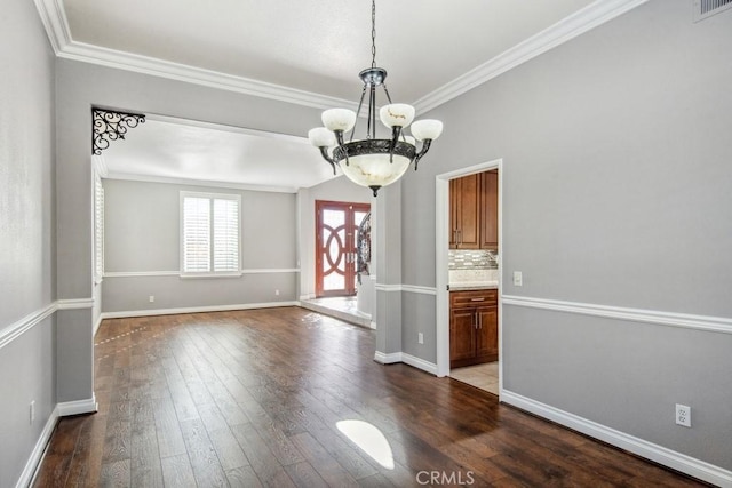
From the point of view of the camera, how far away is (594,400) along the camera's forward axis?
2779 millimetres

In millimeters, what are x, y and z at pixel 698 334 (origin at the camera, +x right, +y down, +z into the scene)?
(1900, 517, 2285)

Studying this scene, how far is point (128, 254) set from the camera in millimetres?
7859

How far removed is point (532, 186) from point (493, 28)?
48.8 inches

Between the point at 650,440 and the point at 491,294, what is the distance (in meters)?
2.20

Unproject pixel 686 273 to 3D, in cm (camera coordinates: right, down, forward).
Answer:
(187, 17, 233)

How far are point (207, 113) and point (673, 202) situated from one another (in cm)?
368

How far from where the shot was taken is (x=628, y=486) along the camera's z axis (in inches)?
86.4

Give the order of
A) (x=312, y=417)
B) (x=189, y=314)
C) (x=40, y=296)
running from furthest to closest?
(x=189, y=314) → (x=312, y=417) → (x=40, y=296)

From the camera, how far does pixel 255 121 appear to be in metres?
3.94

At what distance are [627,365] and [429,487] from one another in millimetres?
1512

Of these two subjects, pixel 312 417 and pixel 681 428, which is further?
pixel 312 417

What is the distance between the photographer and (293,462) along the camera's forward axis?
2480 millimetres

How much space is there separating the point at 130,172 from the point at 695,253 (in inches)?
330

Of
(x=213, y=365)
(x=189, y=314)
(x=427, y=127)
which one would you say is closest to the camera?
(x=427, y=127)

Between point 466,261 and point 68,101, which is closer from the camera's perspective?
point 68,101

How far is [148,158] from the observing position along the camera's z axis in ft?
21.0

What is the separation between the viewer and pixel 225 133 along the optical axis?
506 cm

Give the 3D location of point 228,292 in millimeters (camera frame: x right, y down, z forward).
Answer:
(-3039, 1059, 8812)

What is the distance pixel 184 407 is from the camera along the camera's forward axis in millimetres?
3373

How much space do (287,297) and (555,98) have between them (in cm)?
768

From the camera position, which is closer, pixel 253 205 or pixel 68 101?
pixel 68 101

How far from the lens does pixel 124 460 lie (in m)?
2.53
